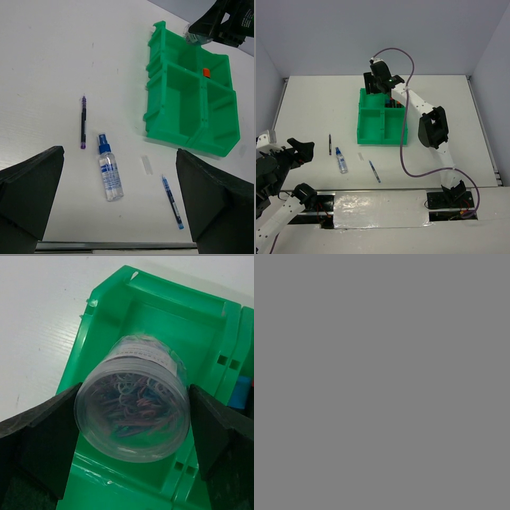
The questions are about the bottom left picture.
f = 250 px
Question: How far would the fingers have to move in a straight line to touch the green tray near (152, 294)?
Answer: 11.4 centimeters

